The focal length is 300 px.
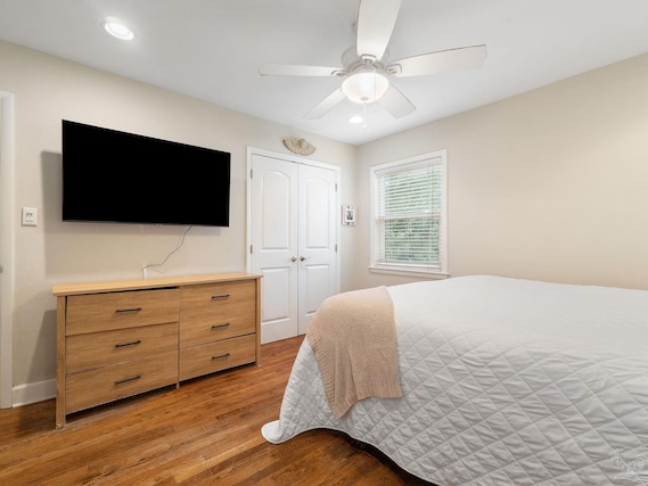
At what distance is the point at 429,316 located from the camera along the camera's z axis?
1316mm

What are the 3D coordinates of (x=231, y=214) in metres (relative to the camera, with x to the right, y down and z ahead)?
(-0.92, -0.28, 2.89)

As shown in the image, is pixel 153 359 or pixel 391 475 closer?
pixel 391 475

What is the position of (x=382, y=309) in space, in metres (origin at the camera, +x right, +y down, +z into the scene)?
(0.28, 0.32, 1.45)

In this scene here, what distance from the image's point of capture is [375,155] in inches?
150

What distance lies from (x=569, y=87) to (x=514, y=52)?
0.71m

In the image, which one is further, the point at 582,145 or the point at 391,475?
the point at 582,145

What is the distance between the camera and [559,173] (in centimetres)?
247

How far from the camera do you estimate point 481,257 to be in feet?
9.56

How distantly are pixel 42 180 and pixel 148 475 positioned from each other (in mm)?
1998

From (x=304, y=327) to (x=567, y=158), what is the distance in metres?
2.90

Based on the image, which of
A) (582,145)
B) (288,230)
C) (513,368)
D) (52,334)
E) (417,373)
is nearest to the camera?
(513,368)

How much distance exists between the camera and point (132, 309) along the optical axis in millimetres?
1909

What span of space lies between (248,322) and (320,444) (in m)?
1.23

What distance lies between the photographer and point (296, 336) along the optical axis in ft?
11.2

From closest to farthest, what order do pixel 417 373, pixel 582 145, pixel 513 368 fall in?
pixel 513 368 → pixel 417 373 → pixel 582 145

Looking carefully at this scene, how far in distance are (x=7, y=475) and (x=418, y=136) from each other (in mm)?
3951

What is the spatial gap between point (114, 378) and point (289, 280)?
1824mm

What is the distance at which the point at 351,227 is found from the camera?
4003mm

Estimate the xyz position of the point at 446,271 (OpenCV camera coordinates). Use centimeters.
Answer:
(127, 30, 313)

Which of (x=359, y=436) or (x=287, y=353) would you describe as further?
(x=287, y=353)

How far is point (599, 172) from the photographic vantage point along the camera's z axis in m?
2.30

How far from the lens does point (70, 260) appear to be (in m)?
2.06
